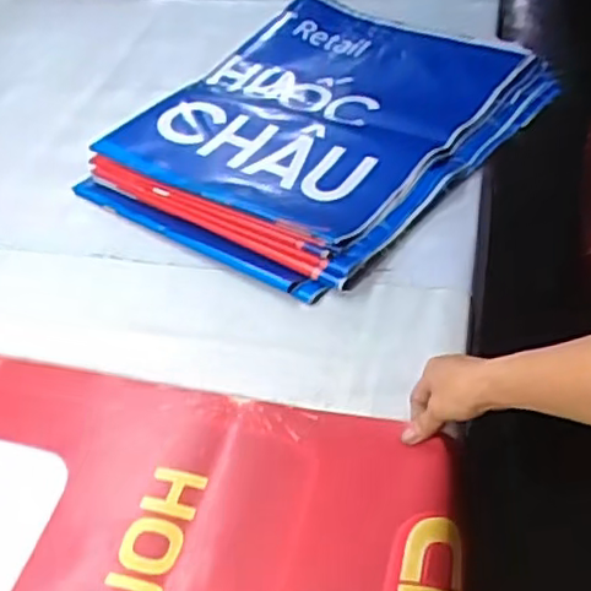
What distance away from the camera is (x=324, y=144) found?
3.480ft

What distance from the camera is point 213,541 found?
2.044 feet

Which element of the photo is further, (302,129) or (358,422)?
(302,129)

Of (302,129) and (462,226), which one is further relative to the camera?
(302,129)

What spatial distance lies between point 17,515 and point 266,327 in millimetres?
319

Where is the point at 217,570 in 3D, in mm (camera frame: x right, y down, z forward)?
(-62, 217, 601)

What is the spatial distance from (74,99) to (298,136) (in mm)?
404

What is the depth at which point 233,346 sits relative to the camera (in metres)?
0.82

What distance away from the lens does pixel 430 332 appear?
2.773ft

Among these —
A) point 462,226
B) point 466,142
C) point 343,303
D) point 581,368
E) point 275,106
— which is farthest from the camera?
point 275,106

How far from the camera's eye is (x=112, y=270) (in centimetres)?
94.0

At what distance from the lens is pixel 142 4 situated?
153.6 centimetres

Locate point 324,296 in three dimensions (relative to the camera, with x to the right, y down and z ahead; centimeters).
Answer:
(3.1, 0.1, 85.6)

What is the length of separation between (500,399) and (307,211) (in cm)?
40.7

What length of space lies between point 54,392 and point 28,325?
6.14 inches

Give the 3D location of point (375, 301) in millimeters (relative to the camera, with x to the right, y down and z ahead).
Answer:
(86, 7, 846)

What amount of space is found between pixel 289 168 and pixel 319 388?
383mm

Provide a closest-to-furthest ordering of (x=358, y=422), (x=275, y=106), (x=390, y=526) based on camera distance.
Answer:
(x=390, y=526) → (x=358, y=422) → (x=275, y=106)

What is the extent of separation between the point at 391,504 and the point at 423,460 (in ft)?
0.17

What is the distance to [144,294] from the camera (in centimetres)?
90.9

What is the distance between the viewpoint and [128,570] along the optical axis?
605 millimetres

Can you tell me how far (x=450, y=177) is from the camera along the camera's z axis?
0.99m

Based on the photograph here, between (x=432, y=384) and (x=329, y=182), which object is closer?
(x=432, y=384)
